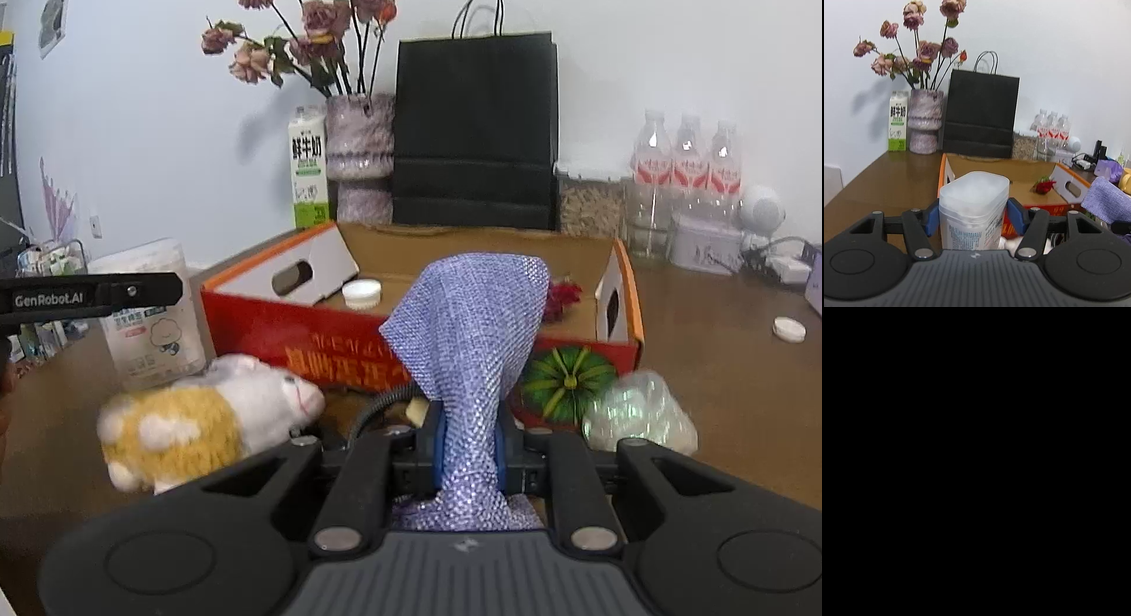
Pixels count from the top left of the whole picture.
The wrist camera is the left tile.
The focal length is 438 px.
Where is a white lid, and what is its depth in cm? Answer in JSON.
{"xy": [360, 294], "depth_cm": 43.8}
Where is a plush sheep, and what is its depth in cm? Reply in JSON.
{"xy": [204, 418], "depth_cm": 16.9}
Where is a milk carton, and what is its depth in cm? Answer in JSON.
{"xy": [308, 172], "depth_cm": 73.6}
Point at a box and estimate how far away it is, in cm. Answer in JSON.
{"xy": [467, 240], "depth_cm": 46.9}
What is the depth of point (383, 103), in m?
0.652
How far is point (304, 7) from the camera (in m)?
0.500
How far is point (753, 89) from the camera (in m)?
0.546
